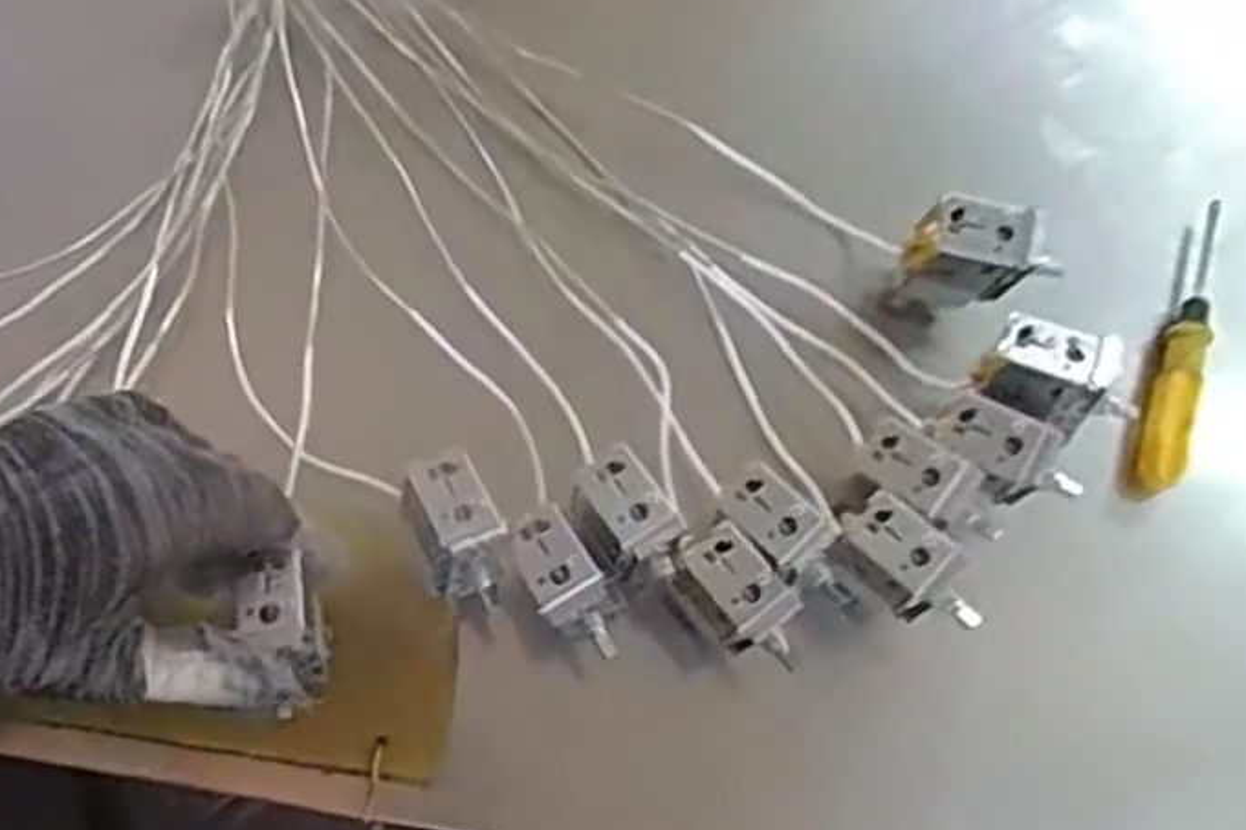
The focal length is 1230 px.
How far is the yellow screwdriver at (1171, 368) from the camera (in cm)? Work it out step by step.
Opposite edges: (1212, 198), (1153, 499)
Actual size across the line of sight ≈ 12.2 cm
Apparent size = √((1212 − 1153)² + (499 − 198)²) = 307 px
Depth = focal length × actual size ÷ apparent size = 1230 × 12.2 ÷ 307 = 48.9 cm
